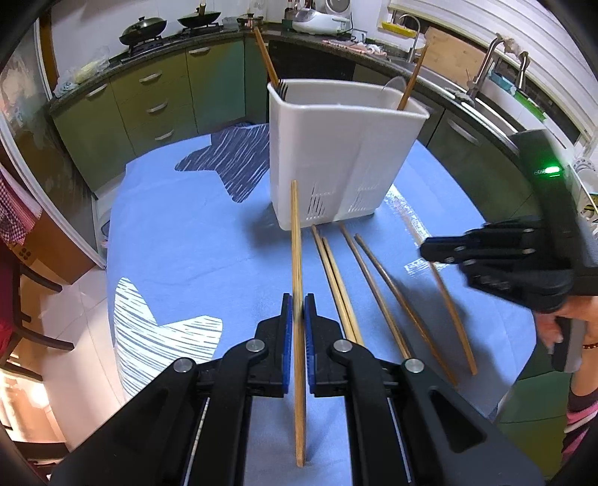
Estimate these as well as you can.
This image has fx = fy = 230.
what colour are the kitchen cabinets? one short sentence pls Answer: The kitchen cabinets are green.
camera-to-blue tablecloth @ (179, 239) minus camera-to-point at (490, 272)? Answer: 145 mm.
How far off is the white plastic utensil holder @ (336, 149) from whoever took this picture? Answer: 177 mm.
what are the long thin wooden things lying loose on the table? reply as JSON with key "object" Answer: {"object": "chopsticks"}
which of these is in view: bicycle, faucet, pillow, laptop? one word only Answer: Faucet
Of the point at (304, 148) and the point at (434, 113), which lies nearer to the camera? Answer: The point at (304, 148).
